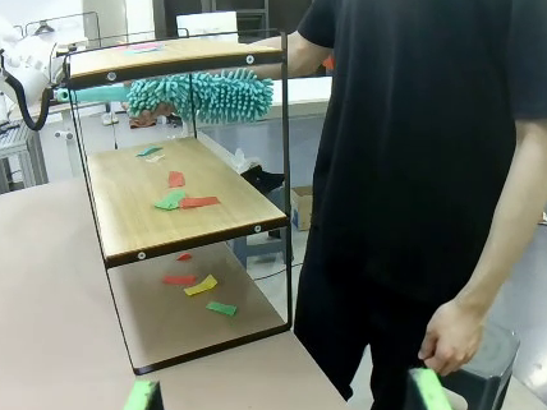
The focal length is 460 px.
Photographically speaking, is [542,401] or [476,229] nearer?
[476,229]

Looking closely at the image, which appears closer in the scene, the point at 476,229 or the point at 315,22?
the point at 476,229

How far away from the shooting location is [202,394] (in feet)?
1.558

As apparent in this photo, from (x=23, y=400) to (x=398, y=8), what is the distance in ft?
2.185

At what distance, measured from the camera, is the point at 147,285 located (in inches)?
26.65

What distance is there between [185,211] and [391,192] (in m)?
0.287

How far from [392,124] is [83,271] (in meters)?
0.539

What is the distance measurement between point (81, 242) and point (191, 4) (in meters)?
7.319

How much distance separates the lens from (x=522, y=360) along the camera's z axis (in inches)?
61.43

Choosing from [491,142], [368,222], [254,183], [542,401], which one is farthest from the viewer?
[254,183]

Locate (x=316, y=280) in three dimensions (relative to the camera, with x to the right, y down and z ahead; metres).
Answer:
(0.079, 0.138, 0.833)

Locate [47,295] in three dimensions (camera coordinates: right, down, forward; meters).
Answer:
(-0.356, 0.136, 0.655)

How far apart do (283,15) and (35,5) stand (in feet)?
14.245

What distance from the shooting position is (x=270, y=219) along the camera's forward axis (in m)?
0.502

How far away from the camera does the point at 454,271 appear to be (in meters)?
0.613

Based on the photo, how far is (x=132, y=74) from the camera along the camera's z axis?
0.381 meters

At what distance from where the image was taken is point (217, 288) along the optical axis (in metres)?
0.668

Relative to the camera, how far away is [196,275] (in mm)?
704

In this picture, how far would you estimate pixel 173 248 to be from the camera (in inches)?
18.35

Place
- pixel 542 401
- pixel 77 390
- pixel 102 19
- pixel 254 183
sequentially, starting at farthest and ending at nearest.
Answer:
1. pixel 102 19
2. pixel 254 183
3. pixel 542 401
4. pixel 77 390

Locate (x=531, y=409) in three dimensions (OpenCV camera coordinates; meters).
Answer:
(0.911, 0.691, 1.320)

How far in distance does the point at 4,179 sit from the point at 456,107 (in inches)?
112.03

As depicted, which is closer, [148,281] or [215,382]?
[215,382]
